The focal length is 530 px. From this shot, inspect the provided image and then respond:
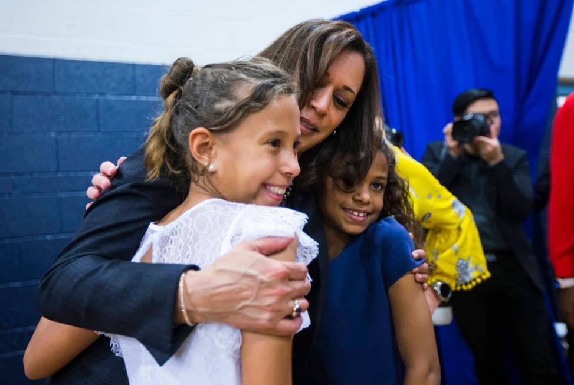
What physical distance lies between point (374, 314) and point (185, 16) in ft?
7.51

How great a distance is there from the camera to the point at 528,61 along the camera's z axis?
2322 mm

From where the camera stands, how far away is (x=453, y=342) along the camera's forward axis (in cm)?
307

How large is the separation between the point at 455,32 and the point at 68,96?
190 centimetres

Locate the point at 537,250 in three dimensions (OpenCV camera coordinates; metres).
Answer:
(1.23, 0.28, 2.60)

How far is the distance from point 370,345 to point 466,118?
1593mm

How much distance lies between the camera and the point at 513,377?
2758mm

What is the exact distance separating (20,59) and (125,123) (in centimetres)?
54

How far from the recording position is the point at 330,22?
119 cm

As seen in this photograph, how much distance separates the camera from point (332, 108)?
118 cm

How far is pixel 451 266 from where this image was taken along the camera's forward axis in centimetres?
207

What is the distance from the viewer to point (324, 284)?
3.36ft

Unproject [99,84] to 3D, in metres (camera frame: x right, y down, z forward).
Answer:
(-0.92, -0.53, 2.61)

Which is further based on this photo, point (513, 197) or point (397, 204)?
point (513, 197)

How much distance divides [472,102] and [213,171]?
6.30 ft

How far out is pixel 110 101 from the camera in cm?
263

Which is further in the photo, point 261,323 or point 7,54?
point 7,54

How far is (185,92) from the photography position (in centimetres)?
91

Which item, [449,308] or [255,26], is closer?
[449,308]

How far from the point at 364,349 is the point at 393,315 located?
104mm

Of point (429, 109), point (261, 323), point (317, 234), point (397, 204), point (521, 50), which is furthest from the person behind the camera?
point (429, 109)

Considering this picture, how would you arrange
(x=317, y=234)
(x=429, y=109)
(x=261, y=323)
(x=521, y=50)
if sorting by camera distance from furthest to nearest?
(x=429, y=109) > (x=521, y=50) > (x=317, y=234) > (x=261, y=323)

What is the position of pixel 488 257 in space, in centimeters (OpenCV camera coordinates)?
(96, 31, 253)
